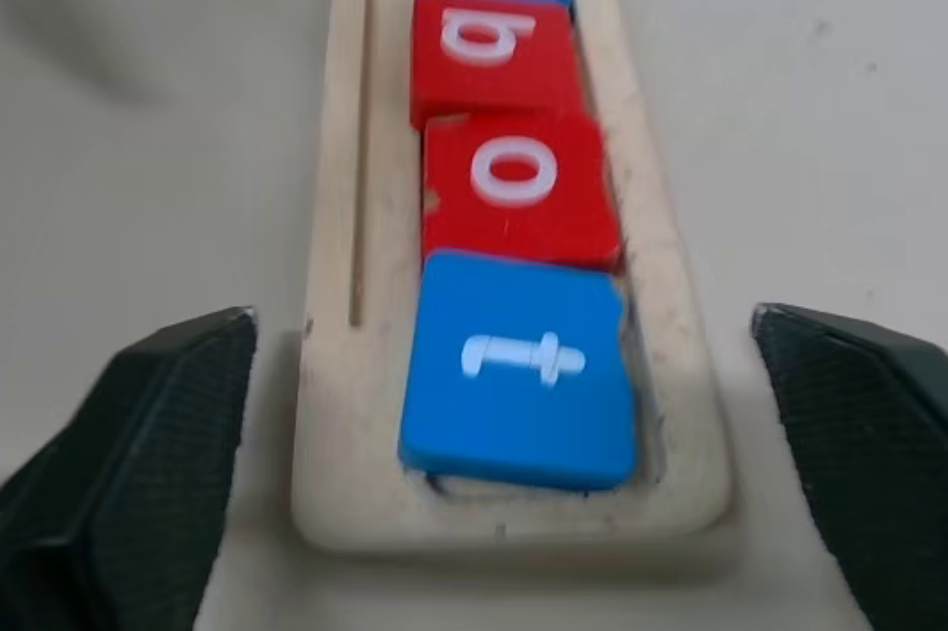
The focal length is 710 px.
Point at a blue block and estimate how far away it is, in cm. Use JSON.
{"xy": [517, 389], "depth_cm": 9.1}
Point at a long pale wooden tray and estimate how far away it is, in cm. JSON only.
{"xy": [355, 499], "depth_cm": 9.5}
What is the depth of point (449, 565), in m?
0.09
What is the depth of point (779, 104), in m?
0.14
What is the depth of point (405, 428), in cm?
8.8
